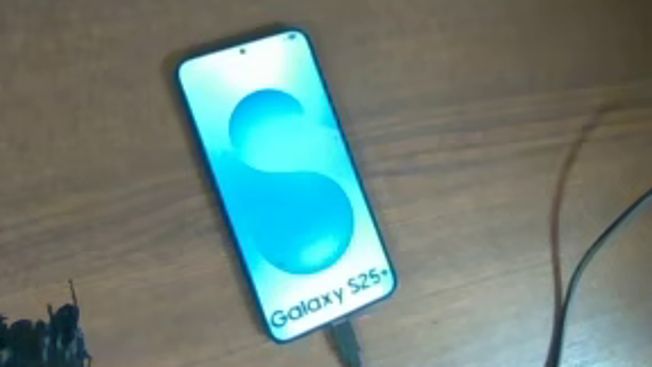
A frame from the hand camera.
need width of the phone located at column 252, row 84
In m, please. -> Roughly 0.073 metres.
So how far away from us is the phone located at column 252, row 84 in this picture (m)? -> Roughly 0.398 metres.
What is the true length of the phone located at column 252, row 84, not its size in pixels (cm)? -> My estimate is 15.8 centimetres.
